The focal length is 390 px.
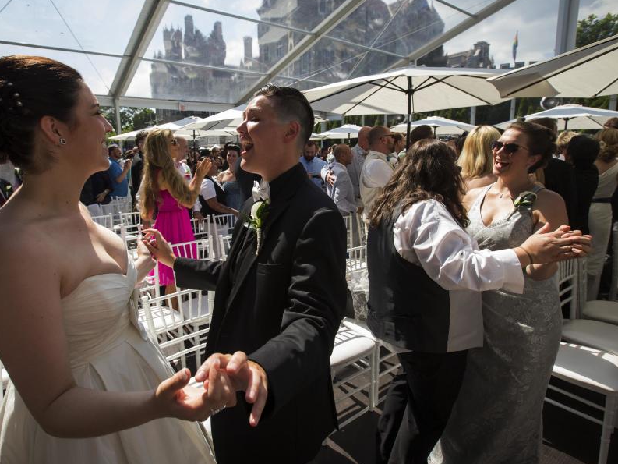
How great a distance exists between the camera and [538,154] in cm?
247

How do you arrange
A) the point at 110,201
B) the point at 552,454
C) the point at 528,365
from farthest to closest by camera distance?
the point at 110,201, the point at 552,454, the point at 528,365

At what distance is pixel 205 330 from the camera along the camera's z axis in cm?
277

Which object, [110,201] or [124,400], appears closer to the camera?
[124,400]

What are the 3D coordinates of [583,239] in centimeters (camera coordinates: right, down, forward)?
(112, 3, 163)

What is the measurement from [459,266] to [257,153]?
103 centimetres

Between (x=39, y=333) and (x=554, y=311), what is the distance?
8.24 feet

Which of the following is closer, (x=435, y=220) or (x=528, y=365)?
(x=435, y=220)

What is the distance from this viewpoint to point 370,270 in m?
2.37

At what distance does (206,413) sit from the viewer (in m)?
0.89

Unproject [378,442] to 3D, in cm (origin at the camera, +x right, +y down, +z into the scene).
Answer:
(44, 134, 248)

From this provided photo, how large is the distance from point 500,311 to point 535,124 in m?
1.25

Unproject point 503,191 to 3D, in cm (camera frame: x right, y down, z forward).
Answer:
(123, -26, 251)

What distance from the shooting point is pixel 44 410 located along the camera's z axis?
0.99 meters

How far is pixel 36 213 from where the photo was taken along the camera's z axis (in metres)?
1.16

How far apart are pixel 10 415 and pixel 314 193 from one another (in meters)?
1.35

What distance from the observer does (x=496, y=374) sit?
2.38 metres

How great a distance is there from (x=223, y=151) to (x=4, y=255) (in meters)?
10.8

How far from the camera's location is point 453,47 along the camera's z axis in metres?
18.0

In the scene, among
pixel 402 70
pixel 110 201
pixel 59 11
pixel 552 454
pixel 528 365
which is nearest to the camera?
pixel 528 365

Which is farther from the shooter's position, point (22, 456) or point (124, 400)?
point (22, 456)

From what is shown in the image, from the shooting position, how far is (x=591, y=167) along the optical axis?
429 cm

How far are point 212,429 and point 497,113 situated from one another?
71.1 ft
